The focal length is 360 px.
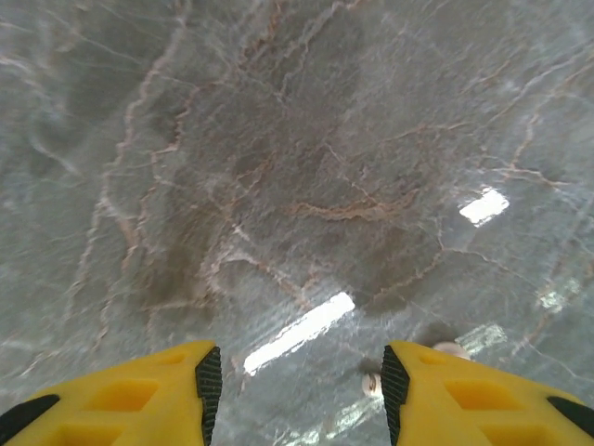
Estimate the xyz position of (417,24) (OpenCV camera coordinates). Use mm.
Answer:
(24, -40, 74)

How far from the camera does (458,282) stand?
0.325ft

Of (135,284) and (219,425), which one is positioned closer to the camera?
(135,284)

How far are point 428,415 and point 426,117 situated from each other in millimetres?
60

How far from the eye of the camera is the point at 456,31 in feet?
0.245

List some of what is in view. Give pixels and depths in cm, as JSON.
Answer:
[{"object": "desk", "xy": [279, 140], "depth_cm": 8.3}]

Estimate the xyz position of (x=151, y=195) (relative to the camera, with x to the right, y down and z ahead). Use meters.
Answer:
(-0.036, -0.006, 0.087)

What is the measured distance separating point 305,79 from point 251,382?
0.290 ft

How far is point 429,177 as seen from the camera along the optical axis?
0.087 m

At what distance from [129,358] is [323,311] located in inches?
2.32

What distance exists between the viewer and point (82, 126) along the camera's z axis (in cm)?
8.0

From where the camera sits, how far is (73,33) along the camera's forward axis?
0.239 feet

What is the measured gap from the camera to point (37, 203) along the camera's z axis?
3.41 inches

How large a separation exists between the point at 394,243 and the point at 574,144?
4.8 cm

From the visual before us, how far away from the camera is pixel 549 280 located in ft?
0.328

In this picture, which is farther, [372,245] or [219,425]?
[219,425]

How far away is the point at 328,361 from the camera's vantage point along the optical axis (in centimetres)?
10.9

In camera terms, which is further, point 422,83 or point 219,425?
point 219,425
